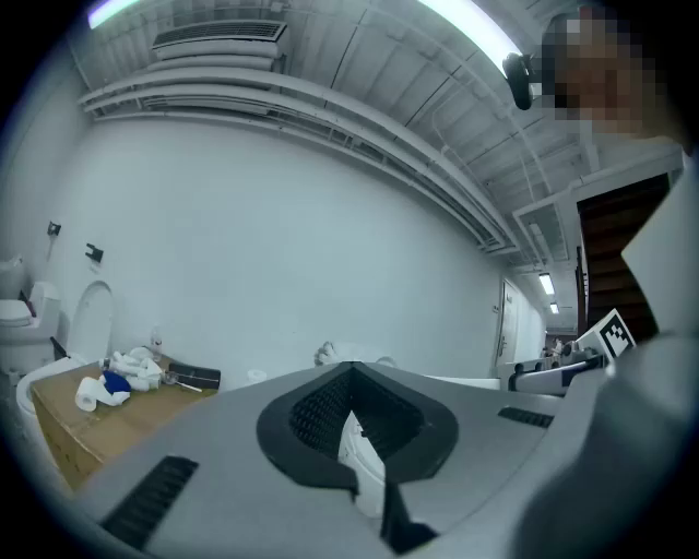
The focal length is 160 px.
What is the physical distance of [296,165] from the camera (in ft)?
3.67

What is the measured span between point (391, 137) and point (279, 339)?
176.4 cm

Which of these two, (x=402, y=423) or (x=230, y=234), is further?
(x=230, y=234)

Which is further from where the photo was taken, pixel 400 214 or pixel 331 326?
pixel 400 214

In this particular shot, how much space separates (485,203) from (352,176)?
53.53 inches

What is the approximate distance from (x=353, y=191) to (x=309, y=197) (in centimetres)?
38.3

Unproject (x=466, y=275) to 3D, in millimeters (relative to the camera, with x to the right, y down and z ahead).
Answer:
(1467, -62, 1820)

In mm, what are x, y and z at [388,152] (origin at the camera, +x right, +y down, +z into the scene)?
(318, -1072, 1152)

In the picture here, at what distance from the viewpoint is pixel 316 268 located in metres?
1.10

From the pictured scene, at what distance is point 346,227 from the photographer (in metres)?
1.23

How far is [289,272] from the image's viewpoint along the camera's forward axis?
40.53 inches

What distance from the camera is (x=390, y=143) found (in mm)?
1093

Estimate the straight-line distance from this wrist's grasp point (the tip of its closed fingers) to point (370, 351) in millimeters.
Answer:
1179

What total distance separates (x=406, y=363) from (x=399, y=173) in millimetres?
1696

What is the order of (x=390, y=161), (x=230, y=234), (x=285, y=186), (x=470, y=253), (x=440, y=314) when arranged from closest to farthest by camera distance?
1. (x=230, y=234)
2. (x=285, y=186)
3. (x=390, y=161)
4. (x=440, y=314)
5. (x=470, y=253)

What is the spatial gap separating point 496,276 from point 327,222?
112.73 inches

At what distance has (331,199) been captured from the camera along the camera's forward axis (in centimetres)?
120.3

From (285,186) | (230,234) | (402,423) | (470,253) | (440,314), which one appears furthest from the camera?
(470,253)

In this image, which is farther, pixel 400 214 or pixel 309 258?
pixel 400 214

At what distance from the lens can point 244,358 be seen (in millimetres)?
850

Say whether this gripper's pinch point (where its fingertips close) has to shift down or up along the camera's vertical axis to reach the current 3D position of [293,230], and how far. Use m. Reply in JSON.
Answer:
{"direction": "up", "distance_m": 0.393}

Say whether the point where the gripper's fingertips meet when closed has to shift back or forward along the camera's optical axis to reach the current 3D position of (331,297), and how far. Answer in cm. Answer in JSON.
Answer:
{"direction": "forward", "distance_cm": 100.7}

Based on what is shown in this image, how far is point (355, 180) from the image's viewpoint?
131.0 centimetres

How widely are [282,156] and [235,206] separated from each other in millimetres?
568

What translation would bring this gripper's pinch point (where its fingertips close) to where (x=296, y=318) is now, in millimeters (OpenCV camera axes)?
(-350, 188, 900)

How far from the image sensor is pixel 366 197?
4.367 feet

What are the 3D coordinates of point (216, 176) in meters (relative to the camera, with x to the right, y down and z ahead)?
(-0.959, -0.753, 0.874)
